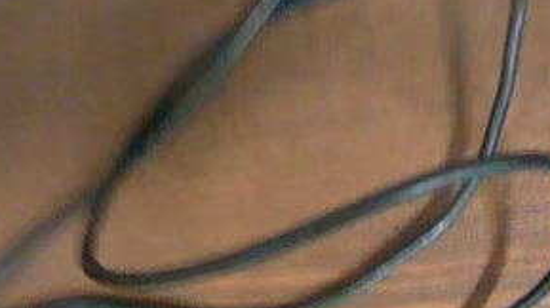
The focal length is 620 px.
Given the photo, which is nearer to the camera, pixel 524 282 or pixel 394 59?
pixel 524 282

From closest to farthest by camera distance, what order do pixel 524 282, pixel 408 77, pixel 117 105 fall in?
pixel 524 282, pixel 408 77, pixel 117 105

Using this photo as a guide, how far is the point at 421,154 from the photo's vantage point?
9.90 inches

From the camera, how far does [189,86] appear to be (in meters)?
0.280

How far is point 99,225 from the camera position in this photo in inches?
10.96

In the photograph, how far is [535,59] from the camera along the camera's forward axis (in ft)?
0.812

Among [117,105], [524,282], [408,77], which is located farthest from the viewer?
[117,105]

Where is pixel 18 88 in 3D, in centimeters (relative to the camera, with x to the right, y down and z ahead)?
(-11.6, -3.0, 29.9)

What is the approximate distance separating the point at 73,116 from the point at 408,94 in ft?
0.490

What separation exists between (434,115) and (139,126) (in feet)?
0.422

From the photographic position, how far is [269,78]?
10.71 inches

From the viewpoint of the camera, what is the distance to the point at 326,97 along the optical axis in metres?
0.265

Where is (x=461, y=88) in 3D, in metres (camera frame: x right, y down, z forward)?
(0.078, -0.028, 0.252)

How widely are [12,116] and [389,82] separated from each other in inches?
6.74

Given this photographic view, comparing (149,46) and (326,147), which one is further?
(149,46)

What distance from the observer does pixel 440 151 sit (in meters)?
0.250

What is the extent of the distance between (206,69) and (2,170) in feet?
0.338

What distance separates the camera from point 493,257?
9.37 inches

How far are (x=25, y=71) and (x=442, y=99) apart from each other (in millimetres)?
189

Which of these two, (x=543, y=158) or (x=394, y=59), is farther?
(x=394, y=59)

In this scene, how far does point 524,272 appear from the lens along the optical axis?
0.234 m

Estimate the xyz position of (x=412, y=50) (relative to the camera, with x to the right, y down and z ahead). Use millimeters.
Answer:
(59, -44, 260)
